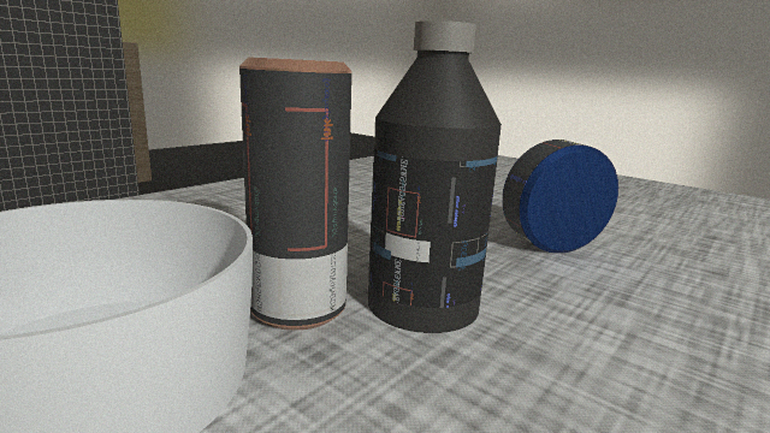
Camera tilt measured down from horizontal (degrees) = 18°
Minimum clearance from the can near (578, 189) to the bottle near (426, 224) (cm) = 7.8 centimetres
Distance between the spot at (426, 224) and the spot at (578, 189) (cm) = 17.4 centimetres
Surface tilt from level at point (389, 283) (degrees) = 90°
